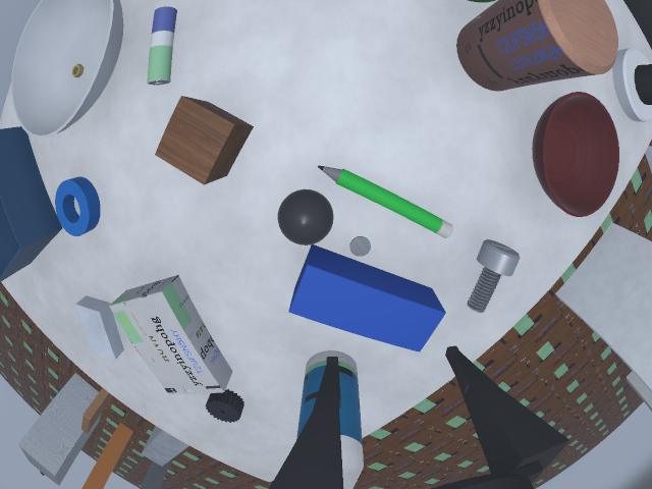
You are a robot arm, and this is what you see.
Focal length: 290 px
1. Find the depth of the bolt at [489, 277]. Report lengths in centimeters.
That's 23.1 centimeters.
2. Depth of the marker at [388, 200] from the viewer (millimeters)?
Approximately 224 millimeters.
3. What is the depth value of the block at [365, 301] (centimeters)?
22.1 centimeters, roughly.
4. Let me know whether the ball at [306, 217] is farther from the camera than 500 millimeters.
no
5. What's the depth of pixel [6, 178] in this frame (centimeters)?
I'd estimate 18.0 centimeters.
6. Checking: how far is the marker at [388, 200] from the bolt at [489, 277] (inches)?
Straight line: 4.5 inches.
